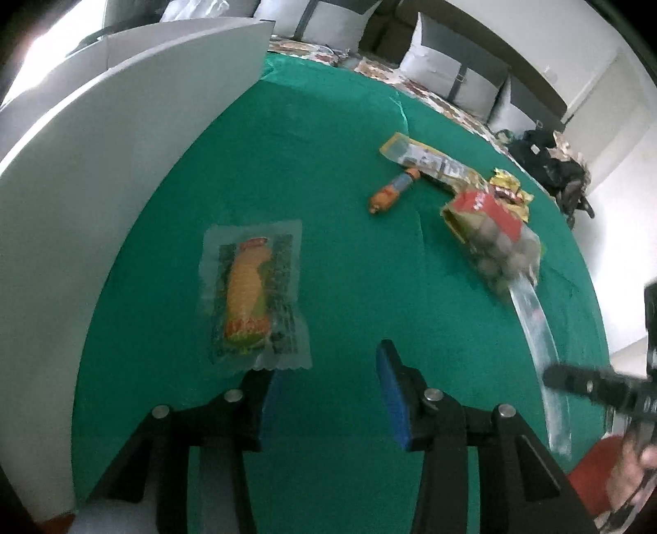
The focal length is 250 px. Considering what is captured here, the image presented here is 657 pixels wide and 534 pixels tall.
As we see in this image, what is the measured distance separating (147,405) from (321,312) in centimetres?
11.0

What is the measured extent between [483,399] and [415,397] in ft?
0.39

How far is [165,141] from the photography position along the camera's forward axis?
12.8cm

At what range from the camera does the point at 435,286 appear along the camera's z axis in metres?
0.18

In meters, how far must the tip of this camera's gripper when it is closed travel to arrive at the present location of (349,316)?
0.02

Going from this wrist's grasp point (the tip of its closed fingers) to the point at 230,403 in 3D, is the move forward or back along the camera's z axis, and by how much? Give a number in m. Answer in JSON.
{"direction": "back", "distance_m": 0.058}

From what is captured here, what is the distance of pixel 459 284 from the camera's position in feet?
0.63

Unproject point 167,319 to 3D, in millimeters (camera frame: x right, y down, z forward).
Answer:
(-86, 20, 111)

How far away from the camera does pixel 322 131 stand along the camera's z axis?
0.23 m

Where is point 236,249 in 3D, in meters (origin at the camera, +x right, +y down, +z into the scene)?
(-0.056, -0.018, 0.140)

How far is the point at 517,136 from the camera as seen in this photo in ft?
3.03

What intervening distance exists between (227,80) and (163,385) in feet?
0.86

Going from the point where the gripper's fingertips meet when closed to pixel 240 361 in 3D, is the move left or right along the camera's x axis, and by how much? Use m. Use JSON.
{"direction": "left", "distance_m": 0.046}

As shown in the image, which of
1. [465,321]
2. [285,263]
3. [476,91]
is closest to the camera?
[285,263]

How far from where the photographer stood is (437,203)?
238 mm

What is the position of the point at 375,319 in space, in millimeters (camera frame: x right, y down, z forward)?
(27, 24, 152)

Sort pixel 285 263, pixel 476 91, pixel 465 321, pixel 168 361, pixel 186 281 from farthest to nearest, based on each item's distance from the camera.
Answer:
pixel 476 91
pixel 465 321
pixel 285 263
pixel 186 281
pixel 168 361

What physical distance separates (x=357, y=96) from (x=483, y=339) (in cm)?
38.7

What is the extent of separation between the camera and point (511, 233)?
17.2cm

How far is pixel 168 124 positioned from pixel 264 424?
187mm

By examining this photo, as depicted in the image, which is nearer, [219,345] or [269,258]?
[219,345]

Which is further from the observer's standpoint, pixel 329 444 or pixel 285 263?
pixel 285 263

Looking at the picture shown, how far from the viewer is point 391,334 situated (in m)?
0.15

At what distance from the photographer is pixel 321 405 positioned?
0.12 meters

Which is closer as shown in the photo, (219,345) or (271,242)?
(219,345)

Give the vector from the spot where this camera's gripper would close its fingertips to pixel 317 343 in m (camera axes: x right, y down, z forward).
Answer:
(-0.008, -0.001, 0.003)

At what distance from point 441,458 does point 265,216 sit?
0.523 ft
